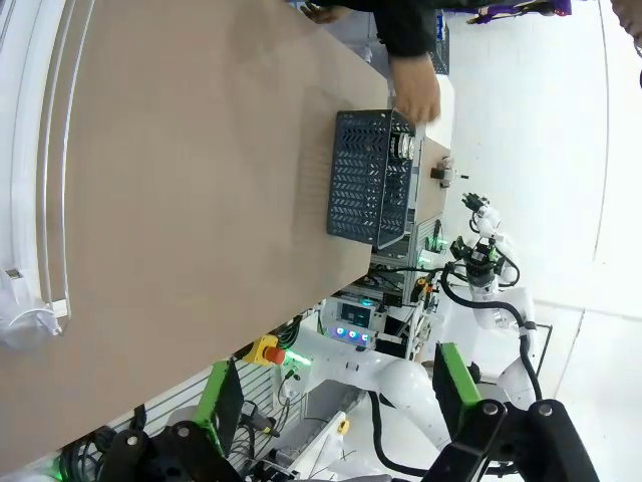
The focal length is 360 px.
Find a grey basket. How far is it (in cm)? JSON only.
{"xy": [371, 183], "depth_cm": 73.4}
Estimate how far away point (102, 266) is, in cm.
33.9
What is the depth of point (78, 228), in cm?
30.4
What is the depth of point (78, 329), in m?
0.32
